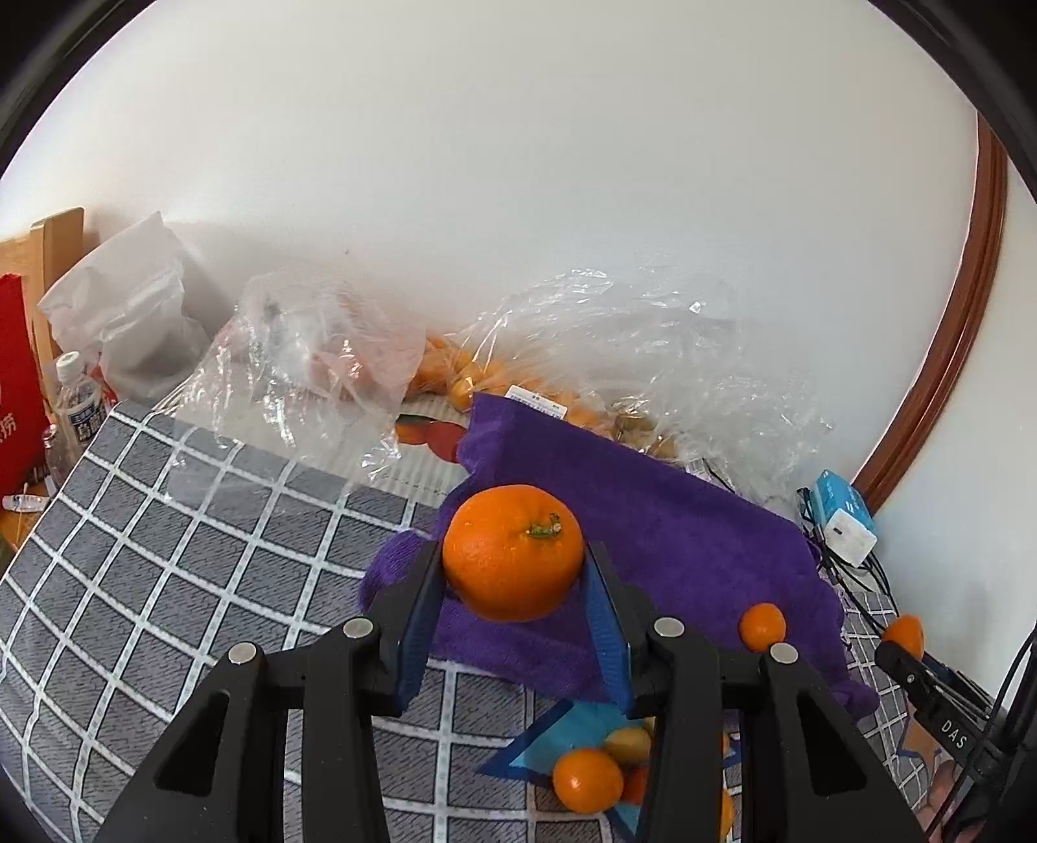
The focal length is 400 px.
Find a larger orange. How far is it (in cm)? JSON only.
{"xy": [512, 543], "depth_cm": 10.2}
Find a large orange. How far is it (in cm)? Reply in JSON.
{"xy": [584, 777], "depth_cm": 13.1}
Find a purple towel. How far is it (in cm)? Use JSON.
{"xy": [707, 554], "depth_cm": 31.1}
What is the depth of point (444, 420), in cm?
35.8
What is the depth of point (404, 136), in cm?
30.9
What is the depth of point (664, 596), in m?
0.26
